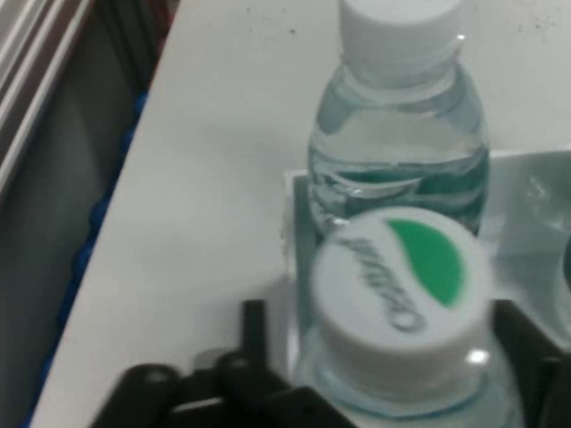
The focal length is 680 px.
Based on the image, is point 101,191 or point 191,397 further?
point 101,191

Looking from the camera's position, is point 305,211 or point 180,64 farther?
point 180,64

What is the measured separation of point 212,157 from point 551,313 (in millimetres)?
202

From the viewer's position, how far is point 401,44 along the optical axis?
0.561 feet

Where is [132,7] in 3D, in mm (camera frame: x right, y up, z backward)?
(-177, 241, -785)

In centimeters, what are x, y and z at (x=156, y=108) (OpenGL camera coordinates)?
(-8.3, 6.9, -43.5)

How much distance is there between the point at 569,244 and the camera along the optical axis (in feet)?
0.942

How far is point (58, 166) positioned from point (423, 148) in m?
0.566

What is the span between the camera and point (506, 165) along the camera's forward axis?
0.280 m

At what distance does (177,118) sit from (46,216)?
12.08 inches

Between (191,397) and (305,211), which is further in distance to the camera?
(305,211)

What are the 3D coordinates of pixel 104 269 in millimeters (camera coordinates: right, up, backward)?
(-97, -30, -363)

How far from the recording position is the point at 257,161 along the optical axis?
0.397 meters

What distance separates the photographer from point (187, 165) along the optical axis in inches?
15.82

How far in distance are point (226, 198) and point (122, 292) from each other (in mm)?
78

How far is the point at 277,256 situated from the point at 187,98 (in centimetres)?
14.0

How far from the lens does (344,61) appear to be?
18.7 centimetres

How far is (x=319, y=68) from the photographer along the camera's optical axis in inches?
17.29

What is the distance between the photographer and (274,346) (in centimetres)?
32.4

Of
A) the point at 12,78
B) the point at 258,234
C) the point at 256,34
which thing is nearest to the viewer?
the point at 258,234

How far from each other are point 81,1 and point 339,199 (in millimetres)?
506

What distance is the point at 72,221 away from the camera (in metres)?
0.729

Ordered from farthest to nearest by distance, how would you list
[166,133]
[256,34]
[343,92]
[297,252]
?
[256,34]
[166,133]
[297,252]
[343,92]
